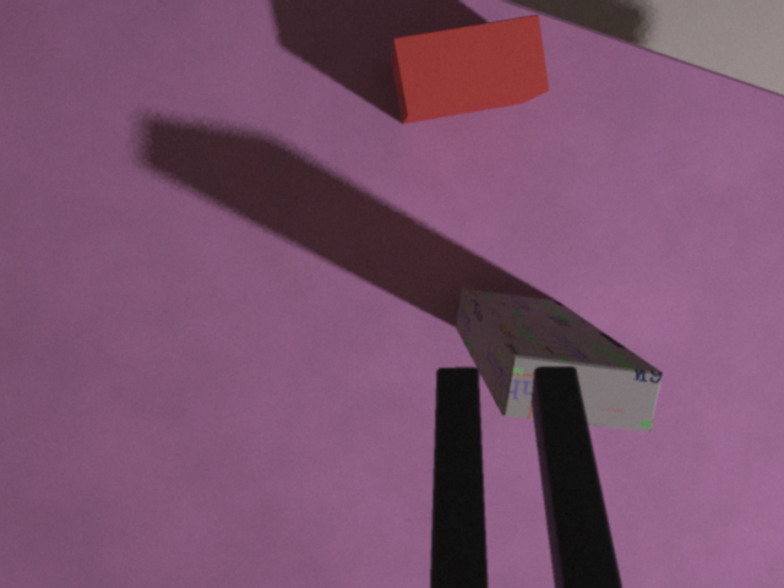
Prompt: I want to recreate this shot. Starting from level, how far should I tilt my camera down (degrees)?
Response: 80

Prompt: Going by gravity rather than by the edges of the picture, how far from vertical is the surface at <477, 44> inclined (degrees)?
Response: 90

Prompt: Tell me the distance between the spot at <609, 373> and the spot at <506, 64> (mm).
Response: 145

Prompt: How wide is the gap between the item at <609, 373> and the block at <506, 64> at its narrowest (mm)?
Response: 91

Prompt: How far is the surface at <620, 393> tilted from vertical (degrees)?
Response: 90

